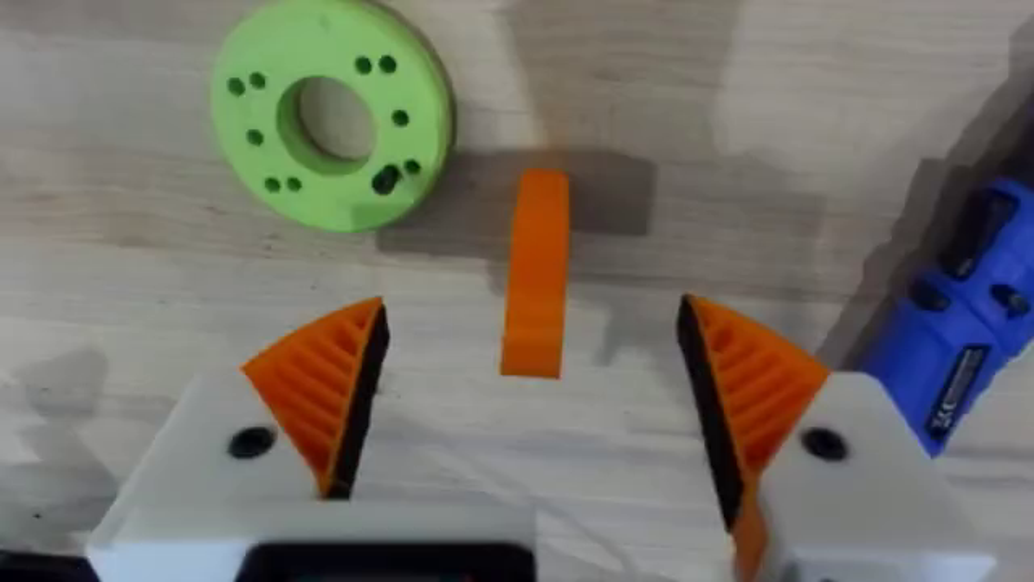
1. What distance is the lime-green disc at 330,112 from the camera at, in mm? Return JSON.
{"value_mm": 239}
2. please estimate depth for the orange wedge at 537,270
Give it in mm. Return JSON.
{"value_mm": 195}
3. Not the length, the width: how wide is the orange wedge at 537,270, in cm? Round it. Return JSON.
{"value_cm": 2}
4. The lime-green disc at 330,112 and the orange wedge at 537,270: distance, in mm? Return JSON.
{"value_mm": 114}
